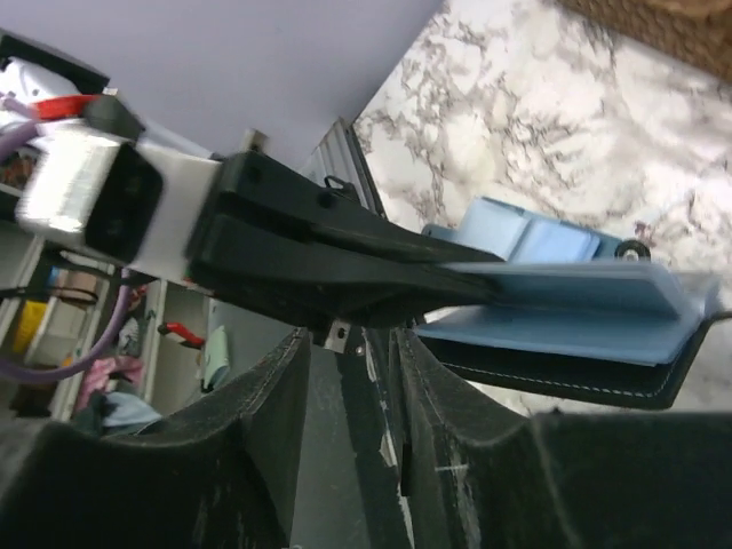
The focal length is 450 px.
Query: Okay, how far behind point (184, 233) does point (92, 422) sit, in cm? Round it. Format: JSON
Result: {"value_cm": 165}
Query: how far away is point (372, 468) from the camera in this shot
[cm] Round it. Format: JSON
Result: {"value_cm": 47}
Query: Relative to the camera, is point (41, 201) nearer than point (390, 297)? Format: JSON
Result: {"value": true}
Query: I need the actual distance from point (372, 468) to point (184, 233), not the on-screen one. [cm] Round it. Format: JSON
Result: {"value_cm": 36}
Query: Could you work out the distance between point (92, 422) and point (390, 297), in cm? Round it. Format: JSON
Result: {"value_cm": 208}
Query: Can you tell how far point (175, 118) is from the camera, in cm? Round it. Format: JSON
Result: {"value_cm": 77}
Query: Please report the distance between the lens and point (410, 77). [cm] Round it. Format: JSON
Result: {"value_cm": 68}
